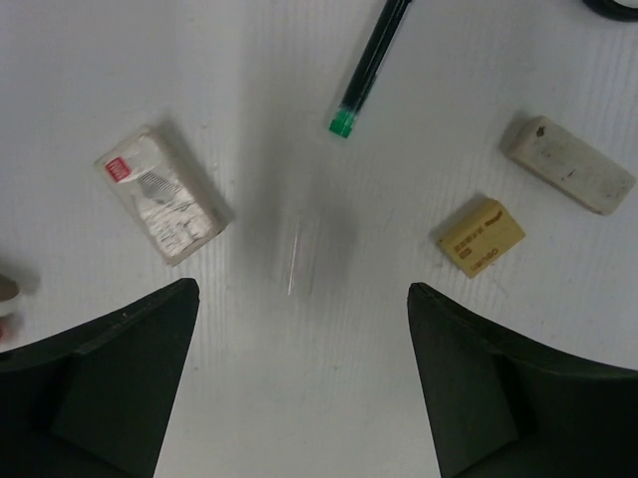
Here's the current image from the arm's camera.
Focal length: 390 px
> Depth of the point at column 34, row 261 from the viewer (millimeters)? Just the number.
190
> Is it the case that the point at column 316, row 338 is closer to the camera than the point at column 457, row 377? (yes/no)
no
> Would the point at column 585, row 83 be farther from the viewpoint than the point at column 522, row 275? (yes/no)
no
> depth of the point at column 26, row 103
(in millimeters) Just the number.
169
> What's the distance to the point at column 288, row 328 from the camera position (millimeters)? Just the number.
201
